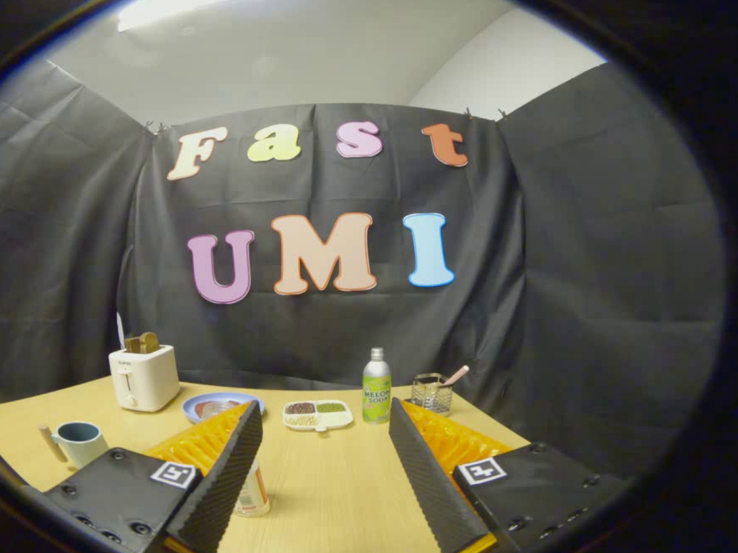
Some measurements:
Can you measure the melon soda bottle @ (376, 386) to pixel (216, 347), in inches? Roughly 27.9 inches
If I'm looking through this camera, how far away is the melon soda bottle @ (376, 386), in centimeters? Roughly 52.1 centimeters
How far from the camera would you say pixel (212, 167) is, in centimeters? Roughly 103.2 centimeters
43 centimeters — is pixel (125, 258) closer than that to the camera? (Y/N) N
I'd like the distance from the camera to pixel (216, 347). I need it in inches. Roughly 35.4 inches
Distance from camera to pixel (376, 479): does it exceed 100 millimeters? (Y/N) Y
